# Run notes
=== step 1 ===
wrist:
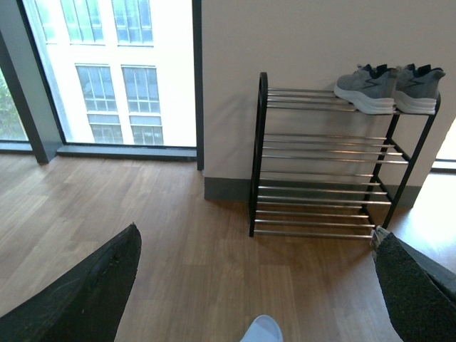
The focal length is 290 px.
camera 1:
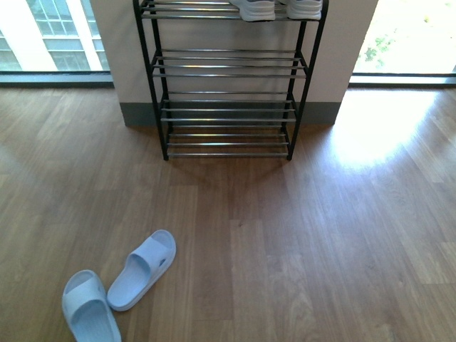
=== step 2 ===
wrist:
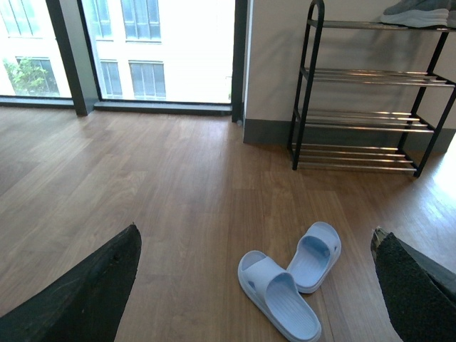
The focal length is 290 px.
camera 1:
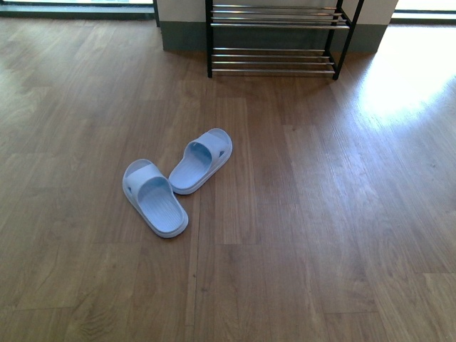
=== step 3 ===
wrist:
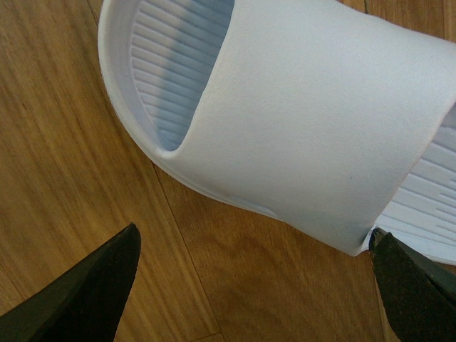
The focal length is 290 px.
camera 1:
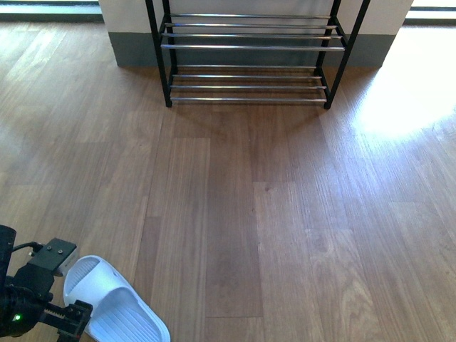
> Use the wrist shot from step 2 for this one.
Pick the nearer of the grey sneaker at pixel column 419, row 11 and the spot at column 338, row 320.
the spot at column 338, row 320
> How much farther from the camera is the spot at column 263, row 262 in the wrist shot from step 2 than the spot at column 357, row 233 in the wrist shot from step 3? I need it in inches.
21.4 inches
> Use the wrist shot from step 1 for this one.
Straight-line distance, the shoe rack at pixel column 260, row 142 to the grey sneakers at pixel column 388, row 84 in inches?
approximately 13.7 inches
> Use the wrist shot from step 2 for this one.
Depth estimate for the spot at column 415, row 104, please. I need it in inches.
approximately 45.9 inches
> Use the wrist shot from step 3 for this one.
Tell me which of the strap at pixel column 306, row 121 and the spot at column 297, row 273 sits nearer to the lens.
the strap at pixel column 306, row 121
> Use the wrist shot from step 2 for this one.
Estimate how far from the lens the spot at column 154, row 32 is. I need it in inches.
approximately 63.0 inches
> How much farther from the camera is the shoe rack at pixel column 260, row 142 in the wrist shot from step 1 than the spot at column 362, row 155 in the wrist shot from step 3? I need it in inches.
28.2 inches
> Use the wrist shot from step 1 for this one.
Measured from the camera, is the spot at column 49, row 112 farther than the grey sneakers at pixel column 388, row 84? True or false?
true
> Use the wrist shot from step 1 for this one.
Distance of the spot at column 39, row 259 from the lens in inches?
approximately 35.9 inches
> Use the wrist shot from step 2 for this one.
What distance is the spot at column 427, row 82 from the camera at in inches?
approximately 38.6 inches
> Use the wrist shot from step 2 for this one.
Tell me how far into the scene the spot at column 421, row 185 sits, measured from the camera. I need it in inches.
approximately 41.0 inches
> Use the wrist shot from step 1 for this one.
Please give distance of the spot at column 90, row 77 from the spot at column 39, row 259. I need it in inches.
approximately 37.0 inches
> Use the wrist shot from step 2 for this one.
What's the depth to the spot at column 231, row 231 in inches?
approximately 32.2 inches
